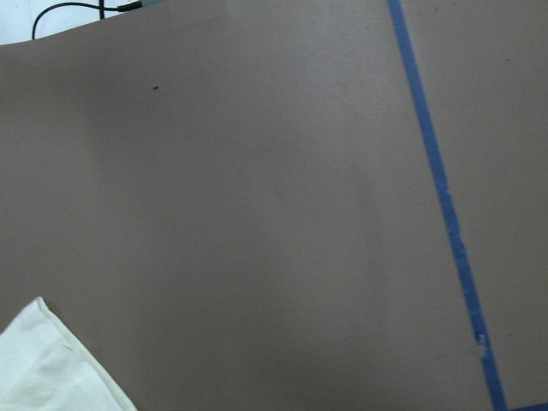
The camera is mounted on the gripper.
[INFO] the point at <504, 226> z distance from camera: 0.31 m
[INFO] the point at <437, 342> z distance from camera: 0.30 m
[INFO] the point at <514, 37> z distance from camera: 0.32 m
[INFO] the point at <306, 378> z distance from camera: 0.31 m
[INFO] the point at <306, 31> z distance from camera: 0.34 m
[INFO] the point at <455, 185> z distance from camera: 0.31 m
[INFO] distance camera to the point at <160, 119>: 0.35 m
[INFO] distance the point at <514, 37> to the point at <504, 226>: 0.16 m
